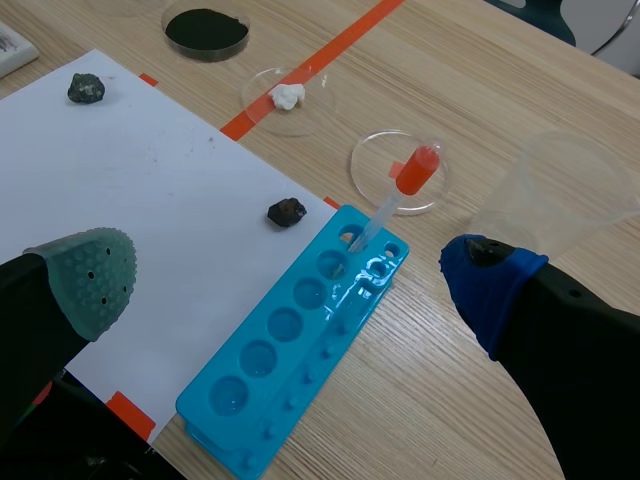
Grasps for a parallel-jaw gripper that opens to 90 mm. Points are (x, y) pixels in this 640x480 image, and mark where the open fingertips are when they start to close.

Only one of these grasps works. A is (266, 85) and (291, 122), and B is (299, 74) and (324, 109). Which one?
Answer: A

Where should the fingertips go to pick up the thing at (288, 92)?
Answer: [[274, 82], [301, 118]]

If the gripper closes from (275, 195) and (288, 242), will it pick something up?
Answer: Yes

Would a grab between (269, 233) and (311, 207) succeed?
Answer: Yes

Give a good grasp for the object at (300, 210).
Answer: [[285, 239], [287, 197]]

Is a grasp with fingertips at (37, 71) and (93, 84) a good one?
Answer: No

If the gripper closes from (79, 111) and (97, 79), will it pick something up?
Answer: Yes

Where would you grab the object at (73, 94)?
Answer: [[74, 116], [100, 74]]

